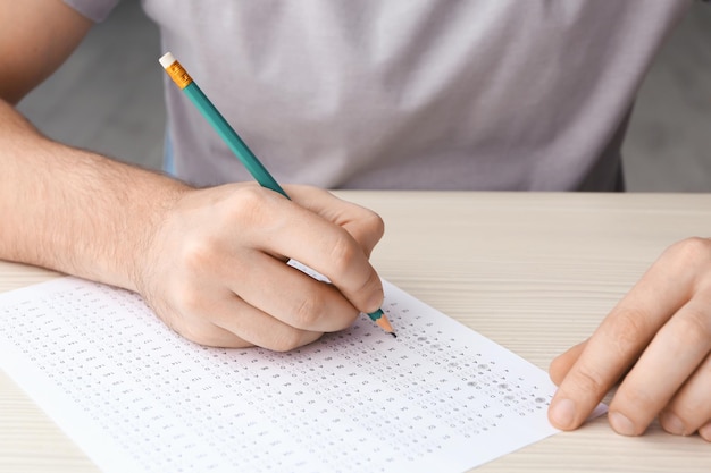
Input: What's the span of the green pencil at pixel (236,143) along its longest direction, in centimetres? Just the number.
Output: 17.8
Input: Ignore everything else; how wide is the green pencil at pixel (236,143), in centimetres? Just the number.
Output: 0.7
